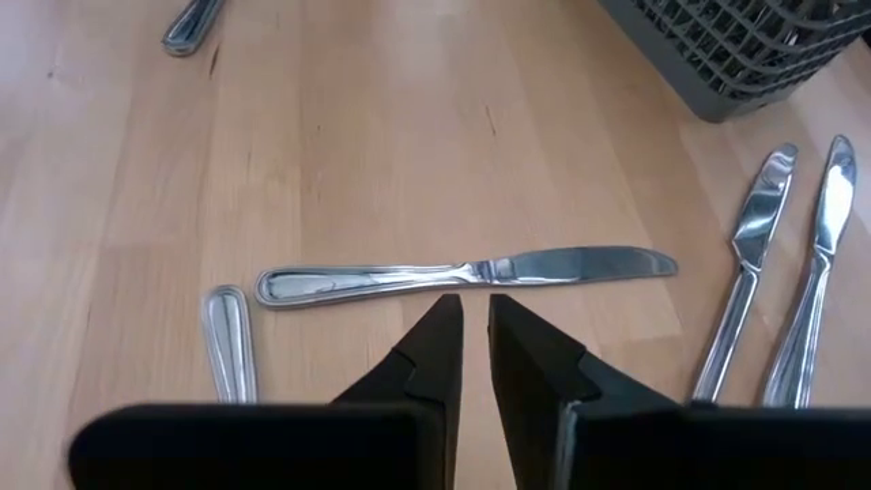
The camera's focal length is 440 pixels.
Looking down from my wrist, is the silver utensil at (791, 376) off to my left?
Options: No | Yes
No

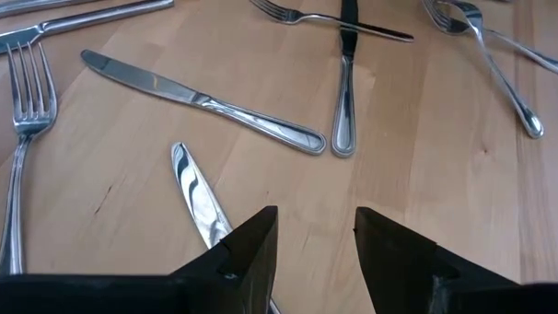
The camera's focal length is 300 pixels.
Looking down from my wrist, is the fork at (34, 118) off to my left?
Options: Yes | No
Yes

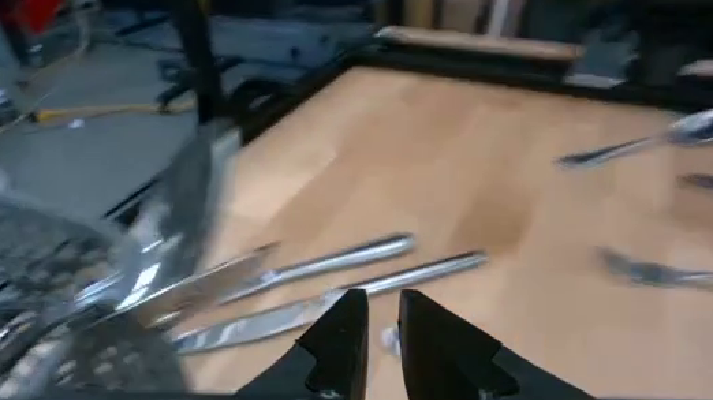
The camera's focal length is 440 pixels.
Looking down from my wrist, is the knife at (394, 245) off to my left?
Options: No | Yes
No

